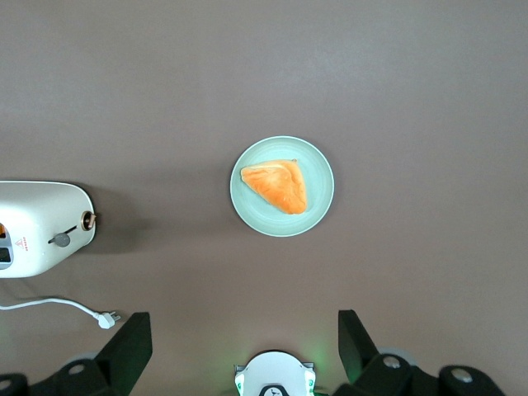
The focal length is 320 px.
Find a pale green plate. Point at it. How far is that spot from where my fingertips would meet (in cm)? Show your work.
Where the fingertips would meet: pixel (247, 307), depth ≈ 15.5 cm
Pale green plate: pixel (259, 214), depth ≈ 64.1 cm
Forward = object depth − fingertip depth = 64.1 − 15.5 = 48.6 cm
Right of the fingertips ≈ -0.7 cm
Down from the fingertips ≈ -2.1 cm
Straight-line distance = √(forward² + right² + down²) = √(48.6² + (-0.7)² + (-2.1)²) = 48.7 cm
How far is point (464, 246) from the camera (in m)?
0.665
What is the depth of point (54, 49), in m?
0.574
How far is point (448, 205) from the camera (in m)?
0.642
